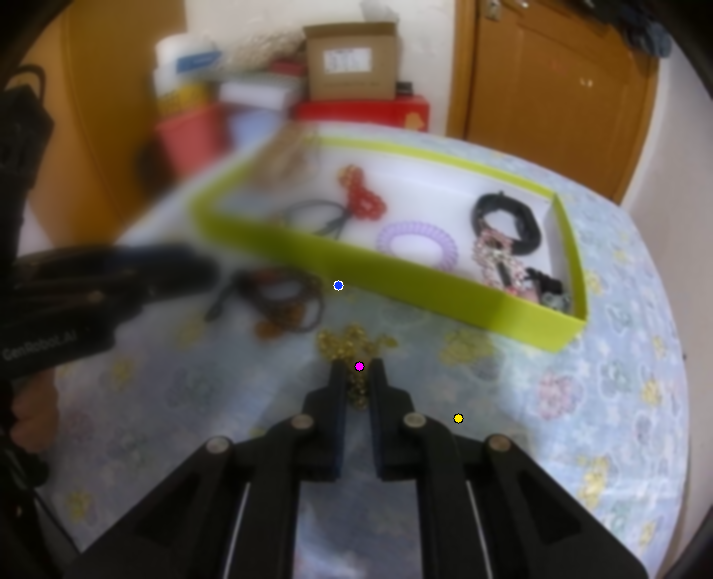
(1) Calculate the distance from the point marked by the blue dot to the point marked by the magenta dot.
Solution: 5.3 centimetres
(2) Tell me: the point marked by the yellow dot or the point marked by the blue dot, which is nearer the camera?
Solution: the point marked by the yellow dot
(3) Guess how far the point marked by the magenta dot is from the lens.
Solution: 13.0 centimetres
